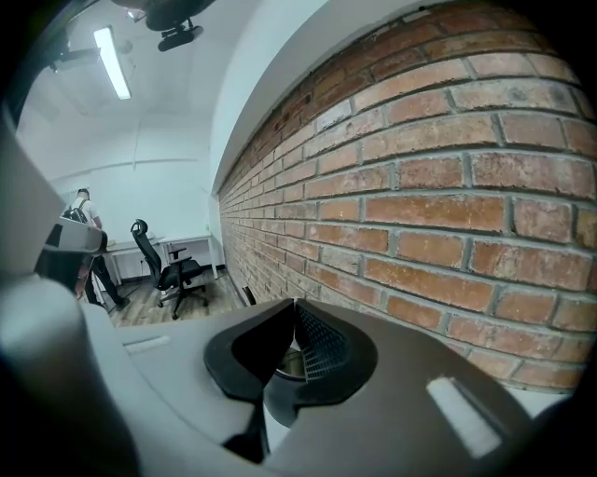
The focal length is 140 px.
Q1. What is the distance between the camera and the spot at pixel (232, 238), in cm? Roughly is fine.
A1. 142 cm.

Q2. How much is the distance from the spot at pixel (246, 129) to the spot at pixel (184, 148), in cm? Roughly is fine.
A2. 257 cm.

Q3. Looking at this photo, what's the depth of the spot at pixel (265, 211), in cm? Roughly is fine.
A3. 63 cm.

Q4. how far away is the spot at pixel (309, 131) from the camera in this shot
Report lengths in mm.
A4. 342 mm.

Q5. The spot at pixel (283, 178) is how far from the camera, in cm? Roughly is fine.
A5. 48 cm.

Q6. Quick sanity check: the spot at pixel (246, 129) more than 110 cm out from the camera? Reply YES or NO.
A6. NO.

